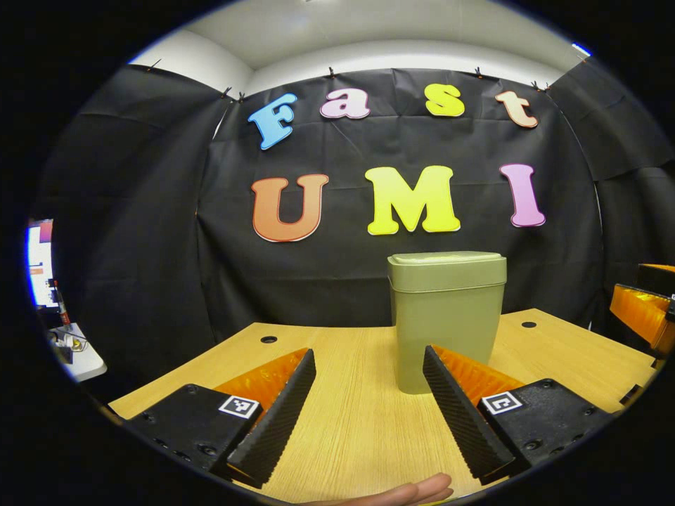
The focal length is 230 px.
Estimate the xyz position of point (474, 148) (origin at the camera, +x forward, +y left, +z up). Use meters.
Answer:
(0.721, -0.555, 0.513)

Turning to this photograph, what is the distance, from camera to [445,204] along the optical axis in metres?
0.76

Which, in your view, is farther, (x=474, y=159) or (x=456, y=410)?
(x=474, y=159)

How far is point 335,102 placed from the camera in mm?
823

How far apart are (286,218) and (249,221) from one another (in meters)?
0.15

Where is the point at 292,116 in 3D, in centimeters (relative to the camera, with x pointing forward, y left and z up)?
(83.6, 23.1, 70.1)

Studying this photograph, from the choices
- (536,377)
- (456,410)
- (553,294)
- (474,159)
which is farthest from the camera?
(474,159)

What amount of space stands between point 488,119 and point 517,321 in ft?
3.21

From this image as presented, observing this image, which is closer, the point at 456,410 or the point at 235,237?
the point at 456,410

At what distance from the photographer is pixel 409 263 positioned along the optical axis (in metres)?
0.29

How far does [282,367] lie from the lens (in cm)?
11.5

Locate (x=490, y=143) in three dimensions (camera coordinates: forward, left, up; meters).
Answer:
(0.686, -0.625, 0.551)

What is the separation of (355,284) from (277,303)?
11.59 inches

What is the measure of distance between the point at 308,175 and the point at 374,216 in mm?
313

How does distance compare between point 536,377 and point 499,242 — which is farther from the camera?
point 499,242

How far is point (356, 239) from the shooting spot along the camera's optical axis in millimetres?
779

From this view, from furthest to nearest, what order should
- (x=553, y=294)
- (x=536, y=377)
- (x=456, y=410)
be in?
(x=553, y=294), (x=536, y=377), (x=456, y=410)

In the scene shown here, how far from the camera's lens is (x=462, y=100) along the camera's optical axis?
2.345 ft

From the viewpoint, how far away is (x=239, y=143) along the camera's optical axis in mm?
843

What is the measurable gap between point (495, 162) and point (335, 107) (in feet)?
2.45

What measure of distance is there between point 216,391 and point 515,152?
3.654ft

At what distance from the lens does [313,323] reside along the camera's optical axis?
76.4cm

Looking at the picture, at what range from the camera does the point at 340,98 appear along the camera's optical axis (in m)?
0.83
